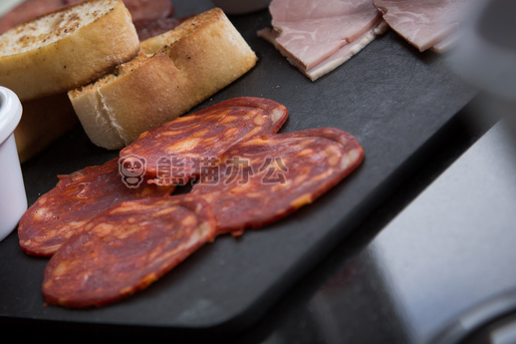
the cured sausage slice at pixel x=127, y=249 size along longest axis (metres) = 0.068
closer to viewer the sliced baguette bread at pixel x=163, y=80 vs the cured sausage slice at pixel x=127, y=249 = cured sausage slice
